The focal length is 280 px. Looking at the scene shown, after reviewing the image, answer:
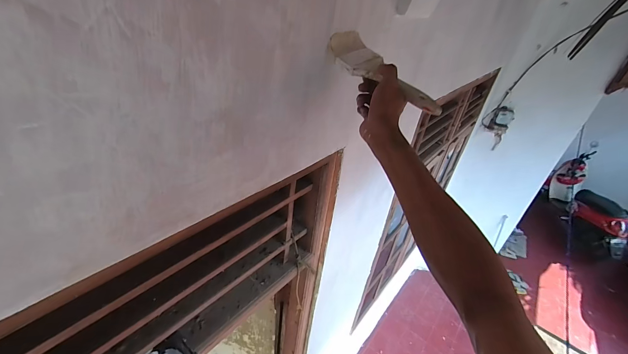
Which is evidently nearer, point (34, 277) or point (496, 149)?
point (34, 277)

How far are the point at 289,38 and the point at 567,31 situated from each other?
2.51 meters

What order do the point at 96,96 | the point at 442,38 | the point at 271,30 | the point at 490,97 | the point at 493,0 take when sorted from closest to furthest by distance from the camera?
the point at 96,96 < the point at 271,30 < the point at 442,38 < the point at 493,0 < the point at 490,97

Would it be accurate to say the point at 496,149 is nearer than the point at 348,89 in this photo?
No

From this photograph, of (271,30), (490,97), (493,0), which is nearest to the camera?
(271,30)

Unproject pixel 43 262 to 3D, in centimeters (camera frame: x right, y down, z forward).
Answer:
(-24.1, 7.6, 25.1)

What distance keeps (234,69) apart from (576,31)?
257.6 cm

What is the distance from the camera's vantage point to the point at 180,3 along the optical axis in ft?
0.80

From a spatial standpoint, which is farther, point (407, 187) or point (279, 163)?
point (279, 163)

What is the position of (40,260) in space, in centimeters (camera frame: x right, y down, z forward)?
(-24.1, 7.3, 24.7)

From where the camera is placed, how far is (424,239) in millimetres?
340

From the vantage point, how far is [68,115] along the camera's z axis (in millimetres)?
217

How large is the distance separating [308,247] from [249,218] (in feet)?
0.89

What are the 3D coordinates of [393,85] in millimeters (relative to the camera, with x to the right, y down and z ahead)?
(106, -121, 372)

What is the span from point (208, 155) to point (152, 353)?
41.9cm

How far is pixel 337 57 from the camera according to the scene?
41.7cm

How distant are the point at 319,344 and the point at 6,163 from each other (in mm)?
2623

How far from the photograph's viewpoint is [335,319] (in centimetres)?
246.9

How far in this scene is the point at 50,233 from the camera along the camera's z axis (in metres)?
0.24

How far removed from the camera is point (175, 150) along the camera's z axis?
0.30 metres

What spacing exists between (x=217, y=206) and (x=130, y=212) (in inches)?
4.38

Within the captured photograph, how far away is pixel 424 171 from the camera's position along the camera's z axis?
34.5 centimetres

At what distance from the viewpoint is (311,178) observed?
2.087 feet
